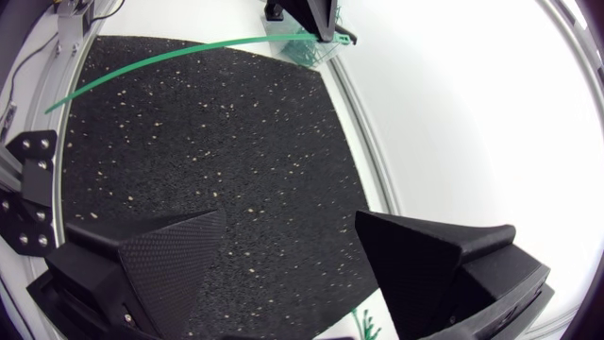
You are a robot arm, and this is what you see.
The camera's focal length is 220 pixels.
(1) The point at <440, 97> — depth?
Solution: 44.5 centimetres
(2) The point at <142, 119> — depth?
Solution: 25.7 centimetres
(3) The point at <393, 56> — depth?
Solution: 53.7 centimetres
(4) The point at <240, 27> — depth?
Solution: 48.3 centimetres
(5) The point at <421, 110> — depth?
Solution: 49.1 centimetres
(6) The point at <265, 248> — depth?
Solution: 30.5 centimetres
